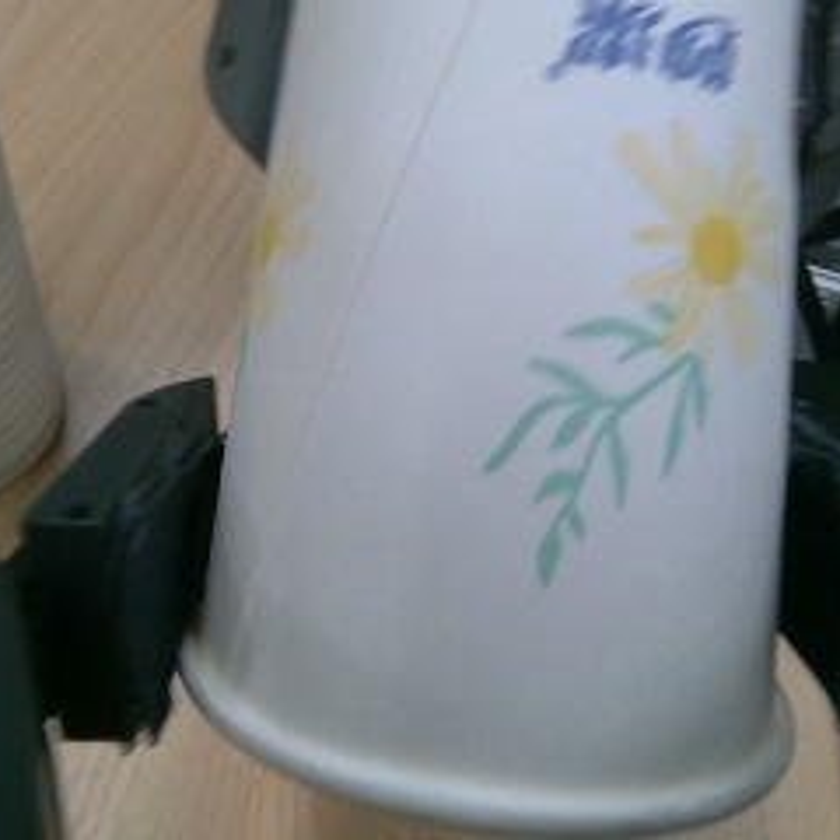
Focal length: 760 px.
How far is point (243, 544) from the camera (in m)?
0.075
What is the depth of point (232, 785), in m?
0.171
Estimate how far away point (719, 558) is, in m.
0.074
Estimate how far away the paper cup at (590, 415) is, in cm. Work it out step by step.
Actual size ≈ 5.3 cm
Opposite edges: (236, 410), (785, 418)
Size in the image = √((785 - 236)² + (418 - 410)²) = 549 px
Depth = focal length · actual size / size in the image = 760 · 5.3 / 549 = 7.3 cm
